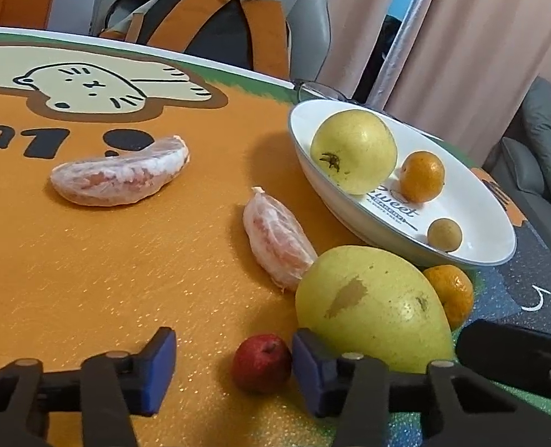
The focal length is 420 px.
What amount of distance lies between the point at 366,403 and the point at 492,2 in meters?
1.878

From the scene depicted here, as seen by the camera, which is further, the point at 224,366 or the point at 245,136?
the point at 245,136

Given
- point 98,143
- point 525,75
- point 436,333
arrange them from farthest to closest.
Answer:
point 525,75 → point 98,143 → point 436,333

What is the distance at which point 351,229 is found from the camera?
0.263m

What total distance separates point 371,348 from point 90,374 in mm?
101

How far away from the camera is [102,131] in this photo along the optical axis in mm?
272

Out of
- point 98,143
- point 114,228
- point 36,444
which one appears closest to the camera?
point 36,444

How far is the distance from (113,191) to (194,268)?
6.0 centimetres

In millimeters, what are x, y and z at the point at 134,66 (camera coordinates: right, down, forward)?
(-142, -165, 388)

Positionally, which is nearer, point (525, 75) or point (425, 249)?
point (425, 249)

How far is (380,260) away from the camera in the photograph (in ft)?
0.547

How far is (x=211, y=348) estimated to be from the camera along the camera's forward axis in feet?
0.567

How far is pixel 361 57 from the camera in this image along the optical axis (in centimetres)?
155.6

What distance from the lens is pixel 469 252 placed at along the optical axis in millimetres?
297

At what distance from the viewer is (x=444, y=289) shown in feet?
0.698

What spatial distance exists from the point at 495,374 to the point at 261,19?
71.8 cm

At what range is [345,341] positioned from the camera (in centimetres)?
15.1

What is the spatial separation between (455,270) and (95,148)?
0.782 feet

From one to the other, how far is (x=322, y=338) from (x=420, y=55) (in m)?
1.669

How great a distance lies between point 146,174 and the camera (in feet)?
0.706

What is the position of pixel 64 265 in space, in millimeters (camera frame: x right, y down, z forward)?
(-99, 19, 175)

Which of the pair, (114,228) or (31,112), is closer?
(114,228)

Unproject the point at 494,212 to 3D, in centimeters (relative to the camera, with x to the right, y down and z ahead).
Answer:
(19.3, -1.1, 32.7)
